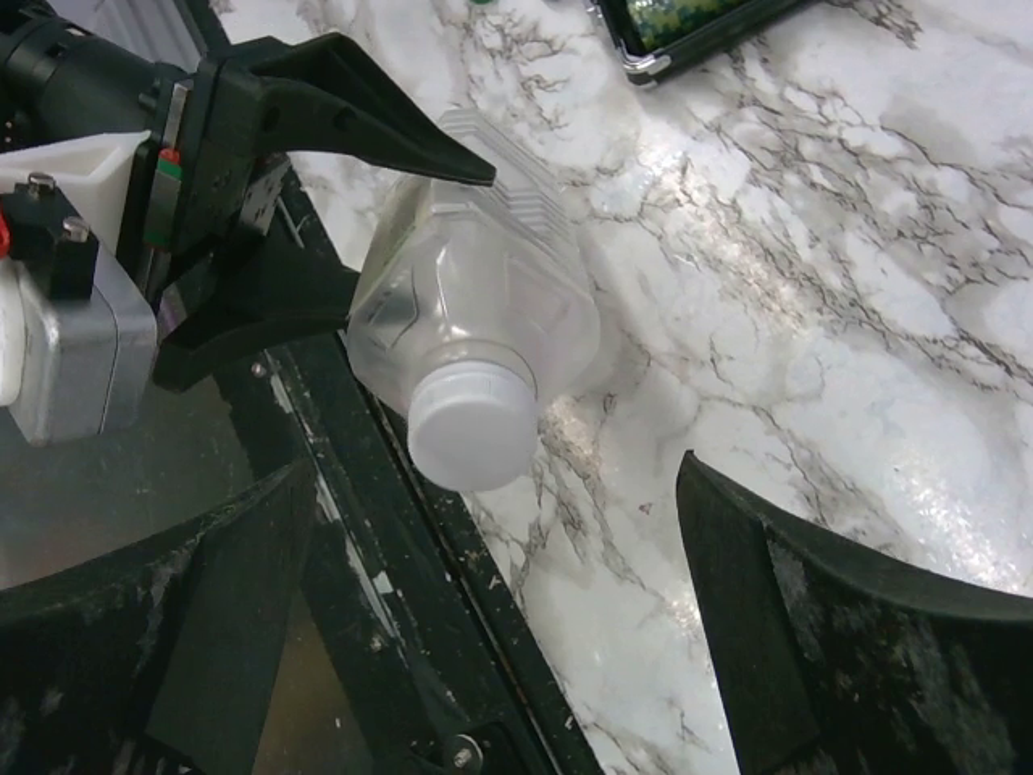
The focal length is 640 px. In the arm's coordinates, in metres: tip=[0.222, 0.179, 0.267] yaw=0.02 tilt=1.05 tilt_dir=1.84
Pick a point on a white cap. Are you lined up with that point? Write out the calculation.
White cap: pixel (472, 410)
Spot straight below the gripper: (682, 468)
Gap right in the picture ≈ -0.021 m
Gap up in the picture ≈ 0.018 m
Picture right, in the arm's axes = (cos(yaw), sin(yaw)) = (cos(0.02), sin(0.02)) = (1.000, 0.020)
Picture up, in the arm's axes = (-sin(yaw), cos(yaw)) = (-0.020, 1.000)
Move = gap right × picture right + gap up × picture up = -0.021 × (1.000, 0.020) + 0.018 × (-0.020, 1.000) = (-0.021, 0.018) m
Target = tip + move = (0.222, 0.179) + (-0.021, 0.018) = (0.201, 0.197) m
Distance to move = √((-0.021)² + 0.018²) = 0.028 m
Lined up (within 0.02 m)? 0.028 ≥ 0.02, so no
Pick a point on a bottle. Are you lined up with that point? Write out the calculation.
Bottle: pixel (475, 323)
Spot straight below the gripper: (682, 468)
Gap right in the picture ≈ -0.028 m
Gap up in the picture ≈ 0.049 m
Picture right, in the arm's axes = (cos(yaw), sin(yaw)) = (cos(0.02), sin(0.02)) = (1.000, 0.020)
Picture up, in the arm's axes = (-sin(yaw), cos(yaw)) = (-0.020, 1.000)
Move = gap right × picture right + gap up × picture up = -0.028 × (1.000, 0.020) + 0.049 × (-0.020, 1.000) = (-0.029, 0.048) m
Target = tip + move = (0.222, 0.179) + (-0.029, 0.048) = (0.193, 0.227) m
Distance to move = √((-0.029)² + 0.048²) = 0.056 m
Lined up (within 0.02 m)? 0.056 ≥ 0.02, so no
